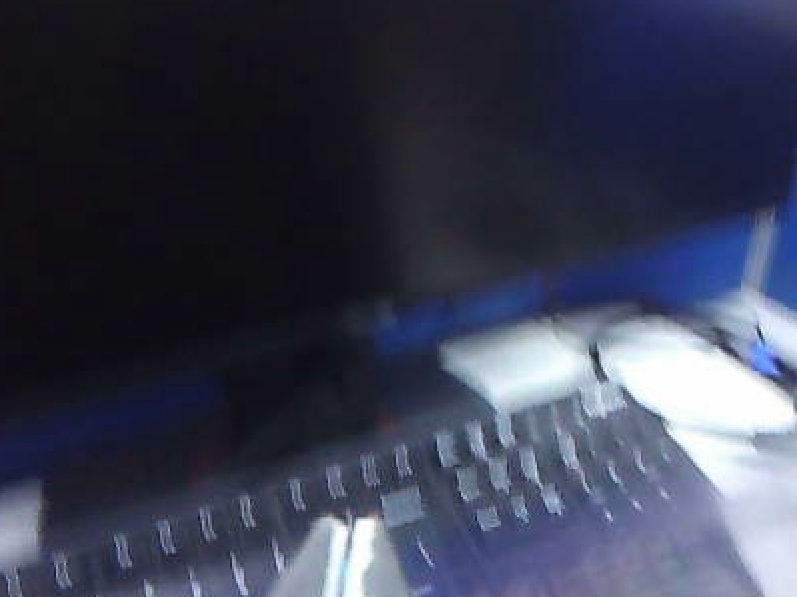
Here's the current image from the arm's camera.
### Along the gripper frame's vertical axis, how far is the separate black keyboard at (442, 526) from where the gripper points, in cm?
29.9 centimetres down

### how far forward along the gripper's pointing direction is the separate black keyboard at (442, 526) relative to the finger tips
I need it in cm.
24.6 centimetres

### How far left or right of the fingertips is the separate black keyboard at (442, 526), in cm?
0.9 centimetres right

